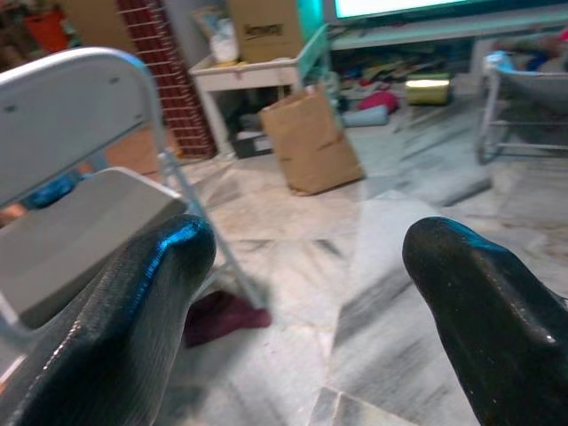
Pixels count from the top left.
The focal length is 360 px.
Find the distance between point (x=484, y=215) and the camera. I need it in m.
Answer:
1.10 m
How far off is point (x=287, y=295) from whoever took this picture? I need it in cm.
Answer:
103 cm
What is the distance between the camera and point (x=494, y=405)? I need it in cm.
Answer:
7 cm
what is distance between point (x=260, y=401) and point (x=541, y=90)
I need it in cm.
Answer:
118 cm
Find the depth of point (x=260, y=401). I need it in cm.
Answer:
84 cm
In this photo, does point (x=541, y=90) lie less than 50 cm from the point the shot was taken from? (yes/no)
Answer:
No
